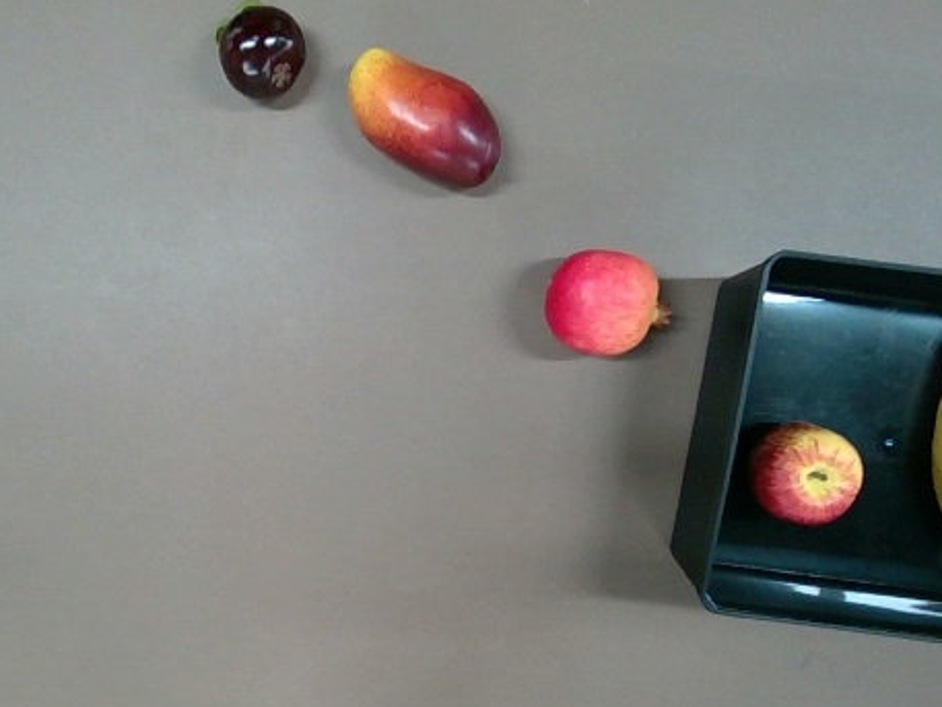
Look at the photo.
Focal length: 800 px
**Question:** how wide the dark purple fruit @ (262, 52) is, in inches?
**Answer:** 2.5 in

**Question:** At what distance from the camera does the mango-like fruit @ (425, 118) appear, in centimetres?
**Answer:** 54.2 cm

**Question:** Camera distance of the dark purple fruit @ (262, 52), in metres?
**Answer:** 0.549 m

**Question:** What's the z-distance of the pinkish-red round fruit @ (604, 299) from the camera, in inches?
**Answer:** 21.4 in

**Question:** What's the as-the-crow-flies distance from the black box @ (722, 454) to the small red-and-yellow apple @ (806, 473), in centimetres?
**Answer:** 6.9 cm

